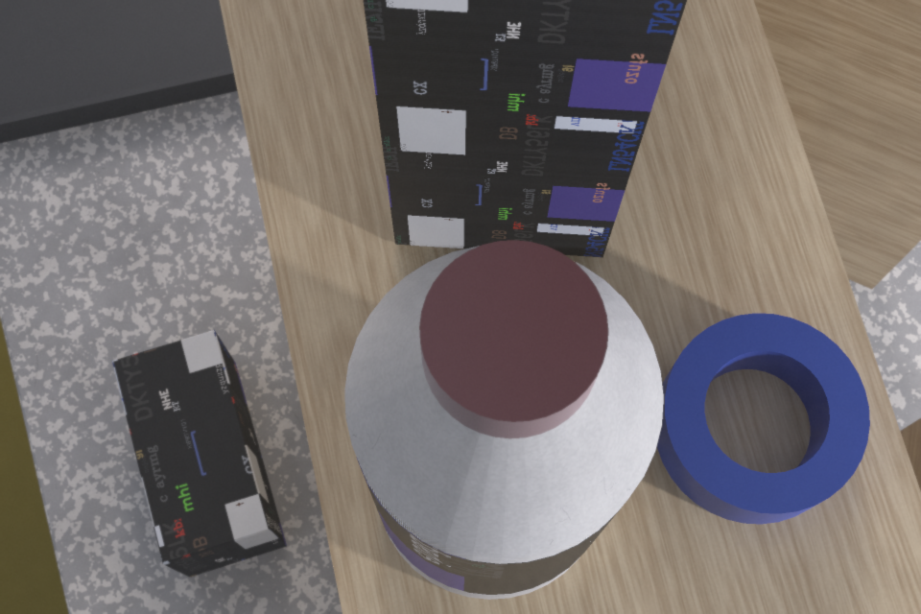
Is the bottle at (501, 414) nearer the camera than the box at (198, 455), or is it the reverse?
bottle

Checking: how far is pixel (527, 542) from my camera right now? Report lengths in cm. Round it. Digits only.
23

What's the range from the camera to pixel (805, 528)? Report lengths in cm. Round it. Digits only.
34

